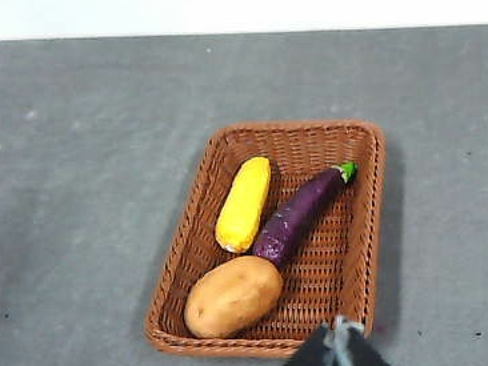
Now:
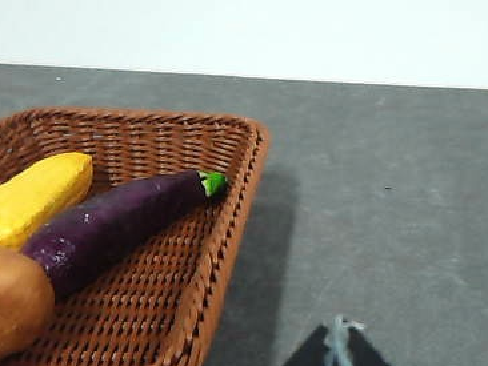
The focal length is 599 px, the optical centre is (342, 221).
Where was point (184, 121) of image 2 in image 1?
[324, 129]
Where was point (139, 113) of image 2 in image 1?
[294, 125]
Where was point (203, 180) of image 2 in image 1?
[342, 173]
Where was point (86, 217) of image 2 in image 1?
[285, 224]
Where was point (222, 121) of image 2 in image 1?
[349, 127]
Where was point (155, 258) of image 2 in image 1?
[322, 235]
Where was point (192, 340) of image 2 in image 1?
[365, 315]
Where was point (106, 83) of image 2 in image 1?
[244, 52]
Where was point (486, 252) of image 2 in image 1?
out of view
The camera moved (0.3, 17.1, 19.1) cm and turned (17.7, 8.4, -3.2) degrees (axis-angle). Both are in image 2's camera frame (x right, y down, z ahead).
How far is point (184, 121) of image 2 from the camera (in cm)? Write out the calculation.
Match in image 1: (324, 129)
Lens distortion: small
Without the rotation = (324, 129) rotated by (-17.7, -8.4, 3.2) degrees = (234, 312)
Shift in y = 312 - 121 = 191 px
Pixels from centre = 312 - 221 = 91 px
Depth = (focal length * move down - pixels from centre * move ahead) / shift = (599 * 17.1 - 91 * 19.1) / 191 = (10242.9 - 1738.1) / 191 = 8504.8 / 191 = 44.5 cm
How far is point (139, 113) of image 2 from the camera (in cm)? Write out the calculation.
Match in image 1: (294, 125)
Lens distortion: small
Without the rotation = (294, 125) rotated by (-17.7, -8.4, 3.2) degrees = (204, 307)
Shift in y = 307 - 113 = 194 px
Pixels from centre = 307 - 221 = 86 px
Depth = (focal length * move down - pixels from centre * move ahead) / shift = (599 * 17.1 - 86 * 19.1) / 194 = (10242.9 - 1642.6) / 194 = 8600.3 / 194 = 44.3 cm
